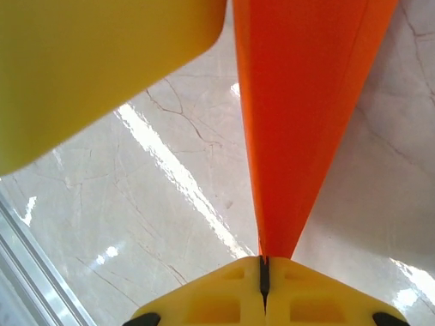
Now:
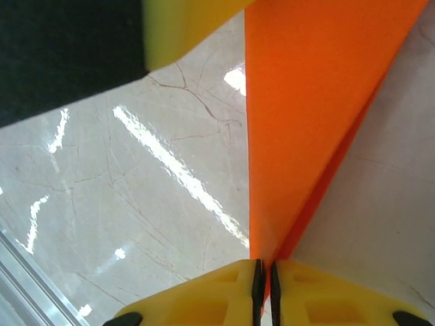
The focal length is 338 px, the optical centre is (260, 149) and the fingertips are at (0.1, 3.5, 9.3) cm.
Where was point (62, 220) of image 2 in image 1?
[69, 210]
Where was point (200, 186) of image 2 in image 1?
[187, 190]
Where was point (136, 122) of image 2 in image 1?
[141, 135]
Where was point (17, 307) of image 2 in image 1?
[17, 287]
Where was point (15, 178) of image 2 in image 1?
[32, 171]
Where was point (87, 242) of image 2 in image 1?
[88, 230]
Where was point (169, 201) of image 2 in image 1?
[161, 200]
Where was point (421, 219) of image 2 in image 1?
[345, 227]
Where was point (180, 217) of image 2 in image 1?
[169, 214]
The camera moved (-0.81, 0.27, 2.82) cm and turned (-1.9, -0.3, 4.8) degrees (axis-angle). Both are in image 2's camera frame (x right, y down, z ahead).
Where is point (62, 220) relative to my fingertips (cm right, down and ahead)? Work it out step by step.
In image 1: (69, 210)
Lens distortion: small
With the camera's turn undone = (69, 210) rotated by (1.9, 0.3, -4.8) degrees = (78, 214)
Disparity in x = 78 - 62 = 16 px
Pixels from centre = 78 - 260 = -182 px
Depth = (focal length * move right - pixels from centre * move ahead) / disparity = (338 * (-0.81) - (-182) * 2.82) / 16 = (-273.78 - (-513.24)) / 16 = 239.46 / 16 = 15.0 cm
Right of the camera = (x - centre x) * depth / focal length = (62 - 260) * 15.0 / 338 = -8.8 cm
Down from the camera = (y - centre y) * depth / focal length = (220 - 149) * 15.0 / 338 = 3.2 cm
From the fingertips = (right, down, depth) - fingertips = (-8.8, 3.2, 15.0) - (0.1, 3.5, 9.3) = (-8.9, -0.3, 5.7) cm
Between the fingers? no
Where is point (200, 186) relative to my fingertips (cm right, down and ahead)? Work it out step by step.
In image 1: (187, 190)
Lens distortion: small
With the camera's turn undone = (187, 190) rotated by (1.9, 0.3, -4.8) degrees = (192, 184)
Disparity in x = 192 - 200 = -8 px, too small to triangulate
Depth by eye ~ 10.6 cm
Right of the camera = (x - centre x) * depth / focal length = (200 - 260) * 10.6 / 338 = -1.9 cm
Down from the camera = (y - centre y) * depth / focal length = (186 - 149) * 10.6 / 338 = 1.2 cm
From the fingertips = (right, down, depth) - fingertips = (-1.9, 1.2, 10.6) - (0.1, 3.5, 9.3) = (-2.0, -2.3, 1.3) cm
Between the fingers? no
